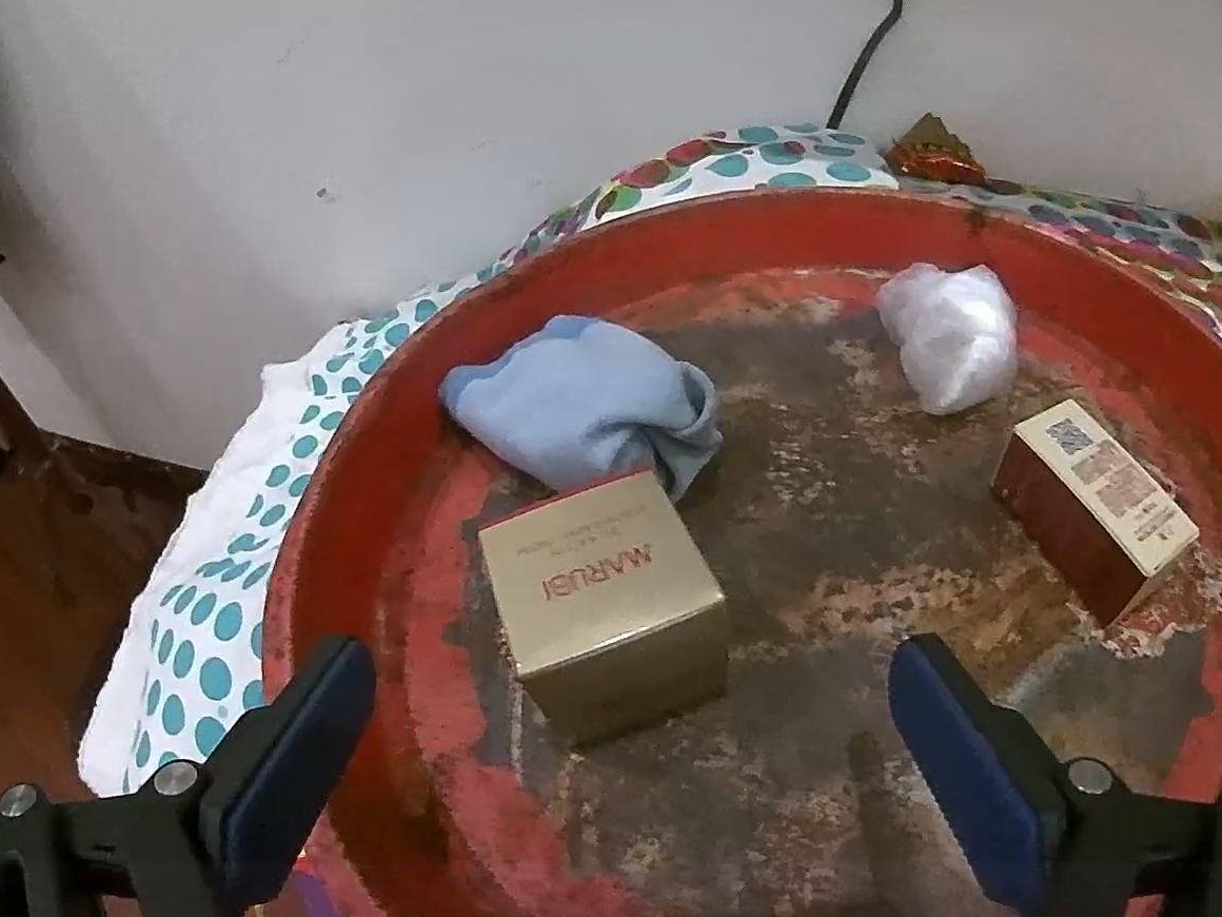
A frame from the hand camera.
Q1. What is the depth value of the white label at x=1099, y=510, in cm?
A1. Approximately 13.9 cm

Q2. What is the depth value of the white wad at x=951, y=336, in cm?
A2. Approximately 18.9 cm

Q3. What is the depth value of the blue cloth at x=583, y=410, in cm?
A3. Approximately 17.5 cm

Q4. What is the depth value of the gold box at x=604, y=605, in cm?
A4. Approximately 12.8 cm

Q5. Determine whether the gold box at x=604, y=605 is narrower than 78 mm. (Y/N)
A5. Y

